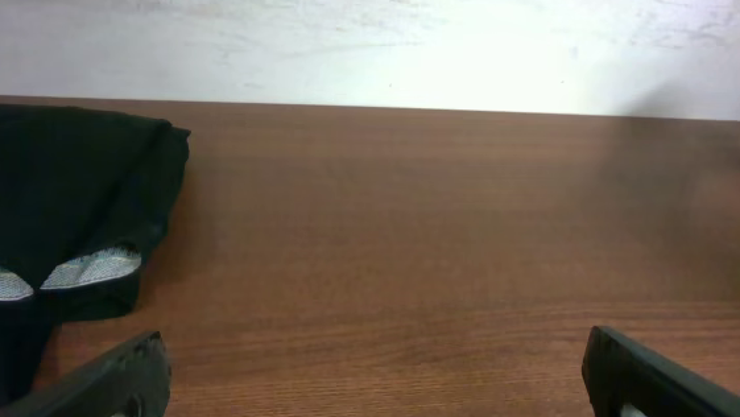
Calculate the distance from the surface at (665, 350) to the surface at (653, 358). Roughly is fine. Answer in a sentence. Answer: Going straight from the surface at (665, 350) to the surface at (653, 358) covers 29 cm.
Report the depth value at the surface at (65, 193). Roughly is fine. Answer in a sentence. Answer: The distance from the camera to the surface at (65, 193) is 30 cm.
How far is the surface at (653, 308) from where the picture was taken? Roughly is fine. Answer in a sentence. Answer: The surface at (653, 308) is at a depth of 34 cm.
